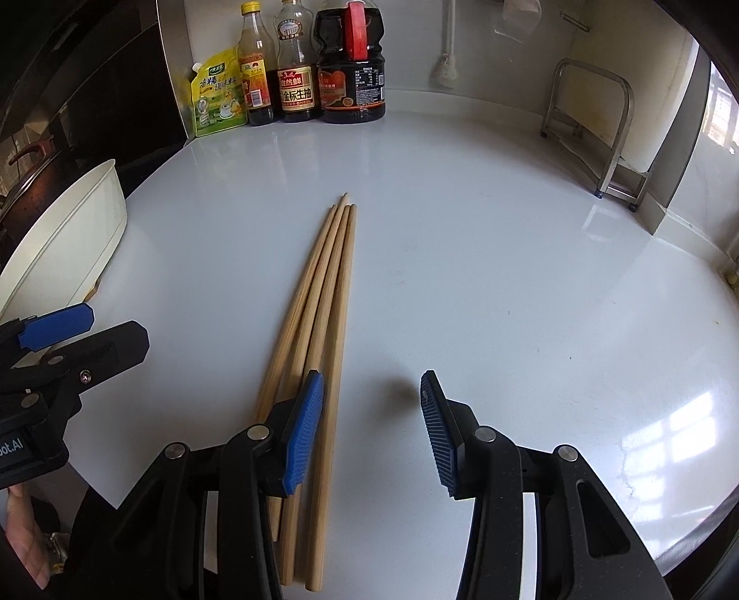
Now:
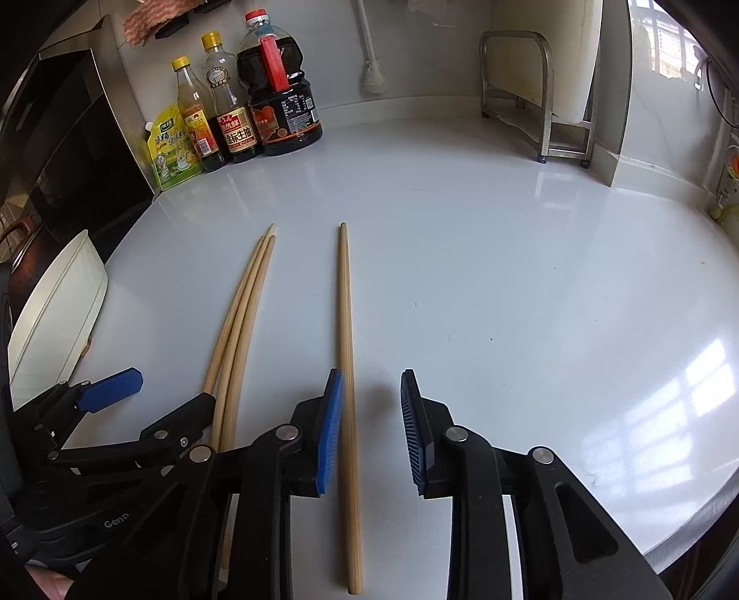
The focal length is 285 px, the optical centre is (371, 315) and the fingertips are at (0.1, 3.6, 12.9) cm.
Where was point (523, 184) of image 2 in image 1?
[572, 212]
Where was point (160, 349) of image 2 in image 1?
[171, 308]
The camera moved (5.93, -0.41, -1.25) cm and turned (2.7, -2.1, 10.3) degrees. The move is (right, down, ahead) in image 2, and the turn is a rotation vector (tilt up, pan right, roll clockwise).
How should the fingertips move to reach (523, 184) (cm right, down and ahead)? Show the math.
Same point in image 1: (572, 212)
Lens distortion: too large to triangulate
Depth: about 22.9 cm
Right of the camera: about 14.9 cm
Down from the camera: about -12.8 cm
From the fingertips = (right, down, depth) - fingertips = (14.9, -12.8, 22.9) - (0.1, 3.6, 12.9) = (14.8, -16.4, 10.0) cm
Would the fingertips close on that exact spot? no
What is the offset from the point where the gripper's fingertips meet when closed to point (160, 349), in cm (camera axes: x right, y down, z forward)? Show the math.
Same point in image 1: (171, 308)
Lens distortion: too large to triangulate
Depth: about 17.7 cm
Right of the camera: about -16.4 cm
Down from the camera: about 2.6 cm
From the fingertips = (right, down, depth) - fingertips = (-16.4, 2.6, 17.7) - (0.1, 3.6, 12.9) = (-16.5, -1.0, 4.8) cm
Would the fingertips close on that exact spot? no
